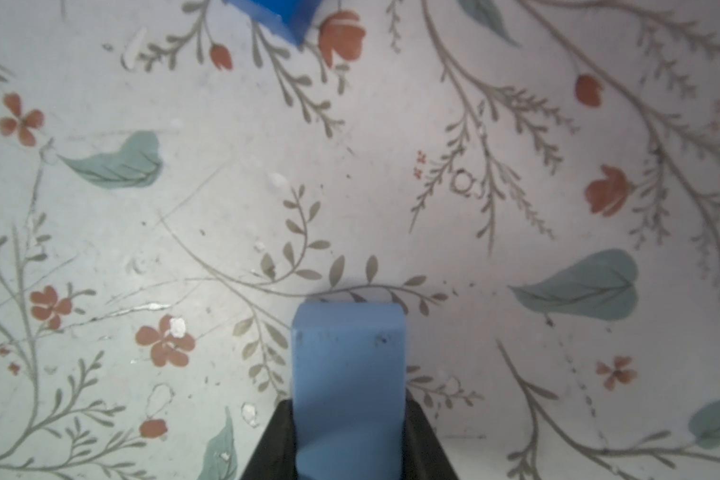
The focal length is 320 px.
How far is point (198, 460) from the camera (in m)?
0.10
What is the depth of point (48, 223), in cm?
9.1
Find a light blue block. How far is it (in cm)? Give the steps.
Position in the image: (348, 337)
Edges: (294, 416), (403, 416)
Span in pixels = 403 - 294 = 109 px
True span ≈ 2.7 cm
Distance from the camera = focal length · true span / span in pixels = 320 · 2.7 / 109 = 7.9 cm
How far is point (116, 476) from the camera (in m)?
0.11
